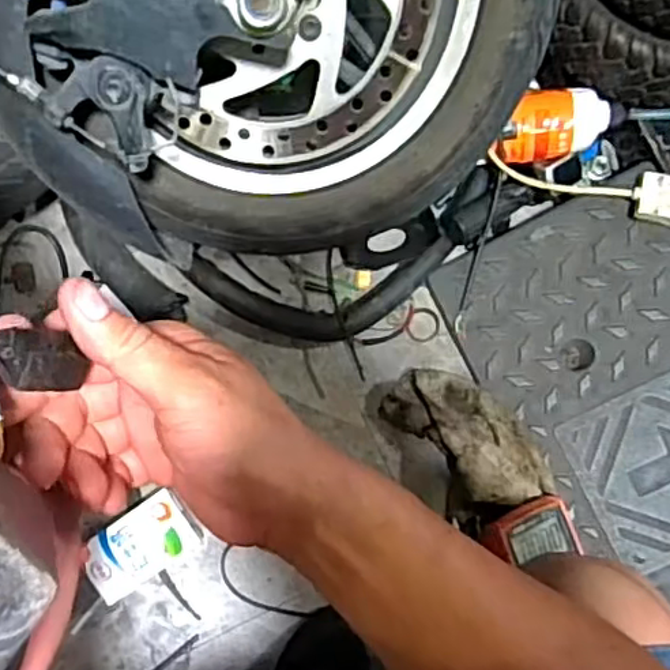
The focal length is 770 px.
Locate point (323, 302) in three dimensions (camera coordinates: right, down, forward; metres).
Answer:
(-0.012, -0.033, 0.832)

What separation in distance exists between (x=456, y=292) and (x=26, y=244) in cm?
45.5

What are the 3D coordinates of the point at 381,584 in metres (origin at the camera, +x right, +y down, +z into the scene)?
(0.021, 0.110, 0.327)

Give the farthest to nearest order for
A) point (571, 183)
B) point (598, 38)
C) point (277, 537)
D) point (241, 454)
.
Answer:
point (571, 183)
point (598, 38)
point (277, 537)
point (241, 454)

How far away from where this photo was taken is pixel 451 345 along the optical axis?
32.86 inches

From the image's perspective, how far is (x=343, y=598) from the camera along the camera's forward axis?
1.108ft

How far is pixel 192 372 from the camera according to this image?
302mm

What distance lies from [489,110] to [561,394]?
0.508m

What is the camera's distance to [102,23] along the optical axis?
28.7cm

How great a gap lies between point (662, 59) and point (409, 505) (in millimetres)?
600

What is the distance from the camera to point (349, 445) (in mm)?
805

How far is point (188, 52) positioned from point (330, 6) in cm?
6.4

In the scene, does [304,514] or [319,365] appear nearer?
[304,514]

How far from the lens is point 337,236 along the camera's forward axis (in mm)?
378

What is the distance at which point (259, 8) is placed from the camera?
0.909 feet

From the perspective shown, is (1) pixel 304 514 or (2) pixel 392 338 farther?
(2) pixel 392 338

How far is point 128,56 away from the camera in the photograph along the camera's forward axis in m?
0.293

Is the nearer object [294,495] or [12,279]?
[294,495]

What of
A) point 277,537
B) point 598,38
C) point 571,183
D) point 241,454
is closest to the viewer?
point 241,454

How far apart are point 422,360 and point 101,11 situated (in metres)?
0.594

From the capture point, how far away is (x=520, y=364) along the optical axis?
81.3 cm

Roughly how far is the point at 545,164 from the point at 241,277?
13.31 inches

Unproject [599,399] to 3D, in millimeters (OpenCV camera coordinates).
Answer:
(276, 69, 798)
